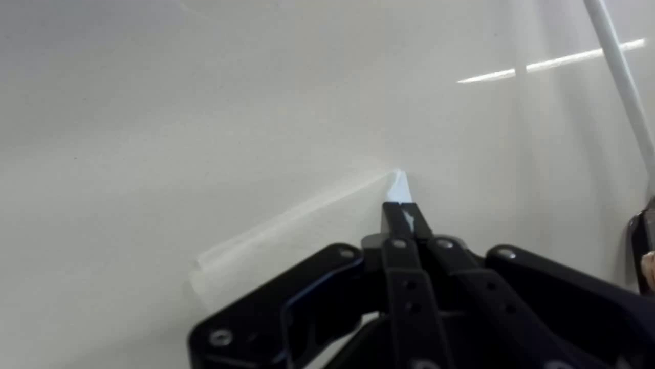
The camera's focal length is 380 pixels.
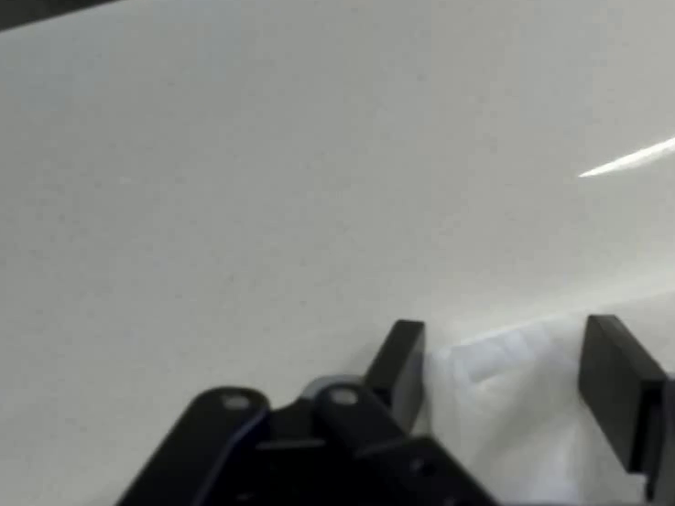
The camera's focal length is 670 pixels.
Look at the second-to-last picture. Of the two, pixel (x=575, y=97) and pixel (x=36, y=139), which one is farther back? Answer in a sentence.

From the camera's viewpoint, the farther of pixel (x=575, y=97) and pixel (x=36, y=139) is pixel (x=575, y=97).

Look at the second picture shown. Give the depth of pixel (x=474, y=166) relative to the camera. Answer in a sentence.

From the look of it, pixel (x=474, y=166) is 0.169 m from the camera.

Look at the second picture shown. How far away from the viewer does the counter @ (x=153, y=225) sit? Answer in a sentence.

The counter @ (x=153, y=225) has a depth from the camera of 0.151 m.

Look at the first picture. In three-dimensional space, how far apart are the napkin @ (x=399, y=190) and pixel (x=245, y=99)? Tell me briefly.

Straight-line distance, the napkin @ (x=399, y=190) to pixel (x=245, y=99): 0.123 m.

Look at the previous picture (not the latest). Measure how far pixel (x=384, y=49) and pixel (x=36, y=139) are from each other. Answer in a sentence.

From pixel (x=384, y=49) to pixel (x=36, y=139) it is 0.224 m.

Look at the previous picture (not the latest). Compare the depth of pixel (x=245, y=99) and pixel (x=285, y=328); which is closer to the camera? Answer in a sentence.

Of pixel (x=245, y=99) and pixel (x=285, y=328), the lower depth value goes to pixel (x=285, y=328).

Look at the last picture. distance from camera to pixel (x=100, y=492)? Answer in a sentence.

Relative to the camera, pixel (x=100, y=492) sits at a depth of 0.148 m.

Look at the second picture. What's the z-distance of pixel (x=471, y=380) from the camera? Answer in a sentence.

Pixel (x=471, y=380) has a depth from the camera of 0.166 m.

